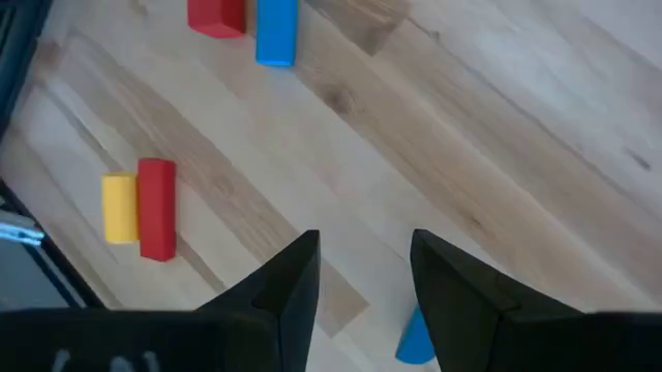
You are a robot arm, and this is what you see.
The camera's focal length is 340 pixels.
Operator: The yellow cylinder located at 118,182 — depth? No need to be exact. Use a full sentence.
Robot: Along the camera's viewing axis, the yellow cylinder located at 118,182 is 11 in out.
